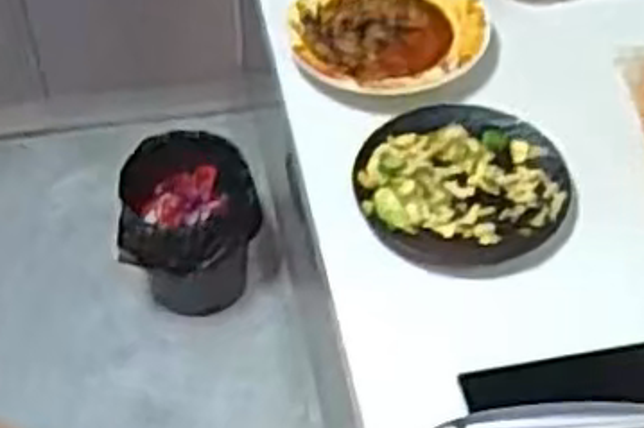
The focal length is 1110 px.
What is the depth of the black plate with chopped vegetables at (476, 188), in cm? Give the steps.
Edges: (353, 188), (574, 188)
Real span ≈ 22.7 cm
Span in pixels = 574 − 353 = 221 px
Depth = focal length × real span ÷ span in pixels = 1110 × 22.7 ÷ 221 = 114.0 cm
